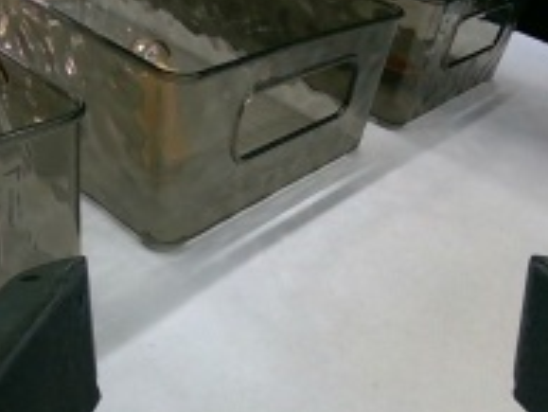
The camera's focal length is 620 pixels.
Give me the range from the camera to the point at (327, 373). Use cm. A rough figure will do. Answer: 21 cm
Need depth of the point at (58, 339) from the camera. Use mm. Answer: 85 mm
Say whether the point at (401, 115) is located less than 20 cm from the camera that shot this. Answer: no
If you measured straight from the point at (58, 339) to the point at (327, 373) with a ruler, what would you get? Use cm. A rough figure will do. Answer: 14 cm
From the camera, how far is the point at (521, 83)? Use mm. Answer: 470 mm
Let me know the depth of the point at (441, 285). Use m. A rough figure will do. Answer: 0.26 m
